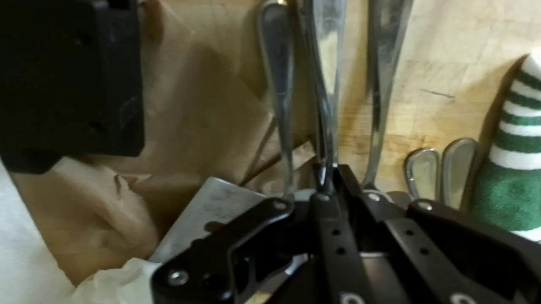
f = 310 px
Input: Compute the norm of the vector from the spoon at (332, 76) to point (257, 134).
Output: approx 52 mm
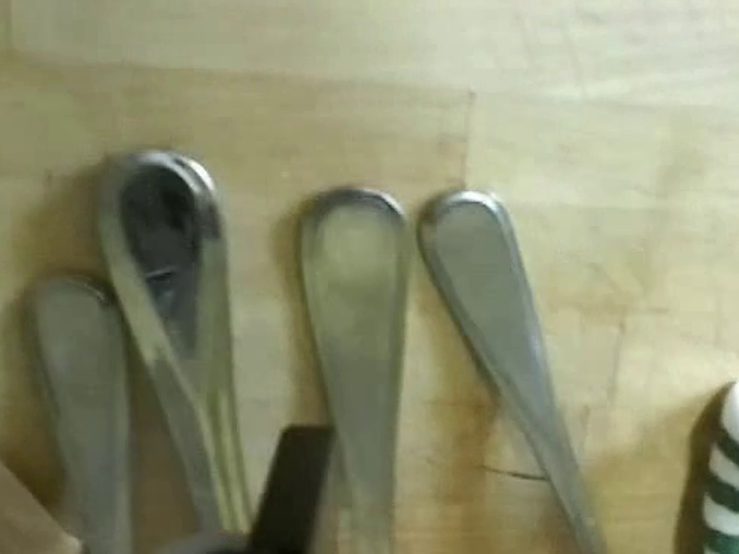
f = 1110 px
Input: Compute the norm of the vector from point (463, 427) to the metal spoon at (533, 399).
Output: approx 17 mm
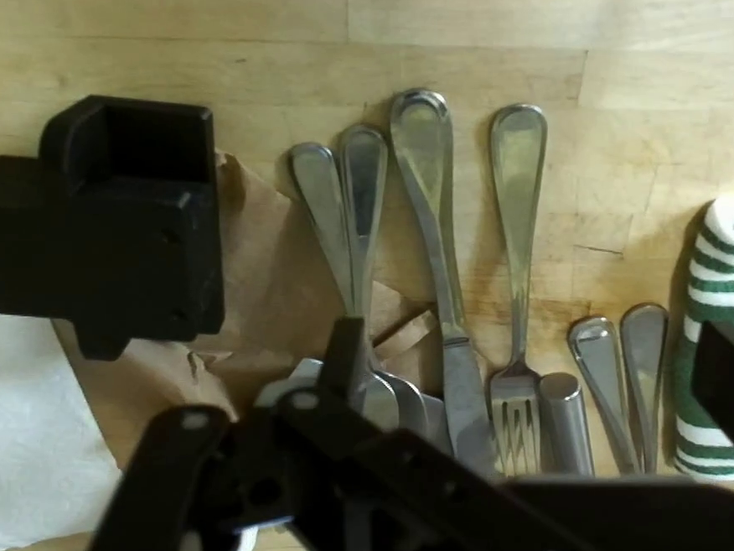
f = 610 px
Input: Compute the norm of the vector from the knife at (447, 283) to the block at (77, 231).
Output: approx 148 mm
